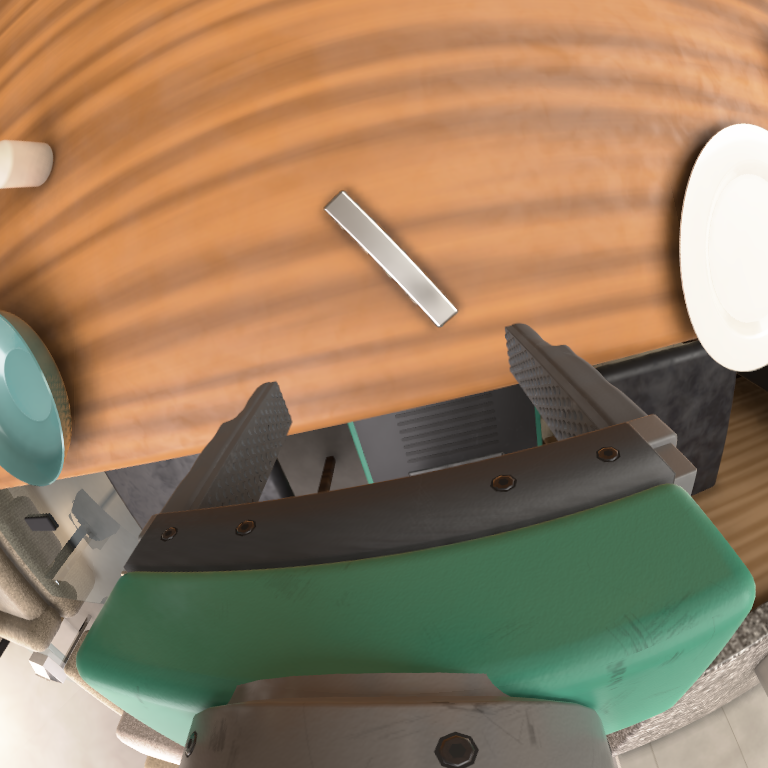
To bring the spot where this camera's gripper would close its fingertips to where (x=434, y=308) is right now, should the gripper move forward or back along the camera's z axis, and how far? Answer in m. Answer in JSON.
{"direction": "forward", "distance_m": 0.112}

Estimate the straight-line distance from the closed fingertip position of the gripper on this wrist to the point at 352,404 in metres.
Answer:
0.159

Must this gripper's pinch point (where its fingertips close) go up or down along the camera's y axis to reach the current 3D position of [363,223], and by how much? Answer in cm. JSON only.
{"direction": "up", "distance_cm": 11.4}

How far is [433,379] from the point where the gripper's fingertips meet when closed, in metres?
0.149

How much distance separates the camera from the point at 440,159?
259 mm

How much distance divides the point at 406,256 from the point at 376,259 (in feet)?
0.073

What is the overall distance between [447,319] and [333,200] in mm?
125

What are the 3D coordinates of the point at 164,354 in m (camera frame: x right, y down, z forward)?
(-0.201, -0.027, 0.324)

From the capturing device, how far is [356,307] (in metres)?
0.306

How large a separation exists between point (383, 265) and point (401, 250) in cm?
1.8

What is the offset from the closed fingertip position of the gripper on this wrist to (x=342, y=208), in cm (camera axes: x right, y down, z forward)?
(-3.5, -12.5, 8.3)

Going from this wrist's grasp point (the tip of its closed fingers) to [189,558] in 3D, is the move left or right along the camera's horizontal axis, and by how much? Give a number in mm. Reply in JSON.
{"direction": "left", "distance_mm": 43}

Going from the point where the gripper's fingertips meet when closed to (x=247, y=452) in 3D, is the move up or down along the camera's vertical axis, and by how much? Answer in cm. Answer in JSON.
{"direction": "down", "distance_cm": 2.9}

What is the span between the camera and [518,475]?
0.067m

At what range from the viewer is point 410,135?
25.2cm

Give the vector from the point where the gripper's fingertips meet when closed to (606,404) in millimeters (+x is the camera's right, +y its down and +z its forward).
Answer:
(56, 9, -91)

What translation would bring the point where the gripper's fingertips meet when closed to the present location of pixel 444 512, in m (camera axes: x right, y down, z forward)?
(0.006, 0.025, -0.122)

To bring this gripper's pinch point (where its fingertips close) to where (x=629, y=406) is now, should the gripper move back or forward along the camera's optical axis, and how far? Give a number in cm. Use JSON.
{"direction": "back", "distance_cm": 9.4}

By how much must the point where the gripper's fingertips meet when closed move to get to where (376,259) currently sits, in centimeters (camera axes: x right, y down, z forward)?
(-1.0, -8.9, 9.8)

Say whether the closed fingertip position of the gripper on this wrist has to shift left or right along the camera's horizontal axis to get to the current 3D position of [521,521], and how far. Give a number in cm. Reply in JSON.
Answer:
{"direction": "right", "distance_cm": 1.7}
